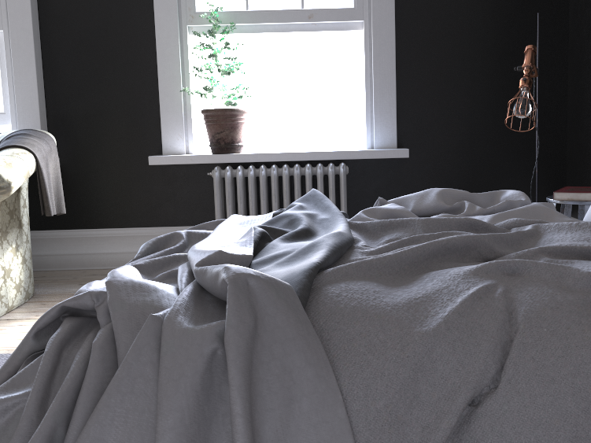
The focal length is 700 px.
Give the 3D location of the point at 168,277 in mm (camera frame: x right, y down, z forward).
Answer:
(-369, 162, 2045)

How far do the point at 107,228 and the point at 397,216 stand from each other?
3533 millimetres

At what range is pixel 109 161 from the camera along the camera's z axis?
569 centimetres

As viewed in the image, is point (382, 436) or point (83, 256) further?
point (83, 256)

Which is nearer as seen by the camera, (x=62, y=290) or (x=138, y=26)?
(x=62, y=290)

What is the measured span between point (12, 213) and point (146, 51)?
179 cm

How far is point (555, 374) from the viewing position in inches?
59.7

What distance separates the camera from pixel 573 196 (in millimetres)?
3576

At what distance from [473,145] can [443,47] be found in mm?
811

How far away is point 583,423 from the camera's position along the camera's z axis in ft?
4.84

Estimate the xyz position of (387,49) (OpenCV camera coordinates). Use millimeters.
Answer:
(712, -1331, 5361)

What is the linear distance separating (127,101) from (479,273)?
4.36m

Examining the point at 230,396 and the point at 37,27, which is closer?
the point at 230,396

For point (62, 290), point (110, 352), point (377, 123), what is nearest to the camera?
point (110, 352)

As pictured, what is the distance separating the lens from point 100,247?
576cm

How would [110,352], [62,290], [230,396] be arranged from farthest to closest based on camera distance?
1. [62,290]
2. [110,352]
3. [230,396]

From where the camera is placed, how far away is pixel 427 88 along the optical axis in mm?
5528

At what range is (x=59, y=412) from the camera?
1.48 metres

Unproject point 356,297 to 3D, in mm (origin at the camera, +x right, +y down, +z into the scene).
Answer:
(150, 186, 1714)

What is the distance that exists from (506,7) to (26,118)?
3852 mm

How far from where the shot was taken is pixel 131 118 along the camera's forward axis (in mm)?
5637

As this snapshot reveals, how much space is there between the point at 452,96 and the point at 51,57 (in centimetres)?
319

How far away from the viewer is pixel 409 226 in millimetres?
2521
